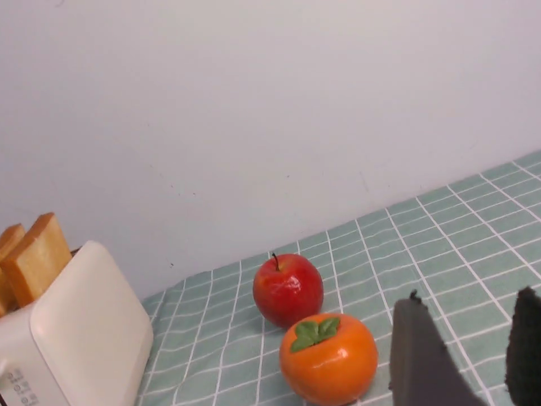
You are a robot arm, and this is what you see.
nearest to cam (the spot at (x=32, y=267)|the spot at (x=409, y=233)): the spot at (x=32, y=267)
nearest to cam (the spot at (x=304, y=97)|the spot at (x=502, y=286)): the spot at (x=502, y=286)
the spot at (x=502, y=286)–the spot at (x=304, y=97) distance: 38.4 cm
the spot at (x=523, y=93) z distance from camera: 74.5 cm
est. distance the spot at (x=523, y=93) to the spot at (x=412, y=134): 16.3 cm
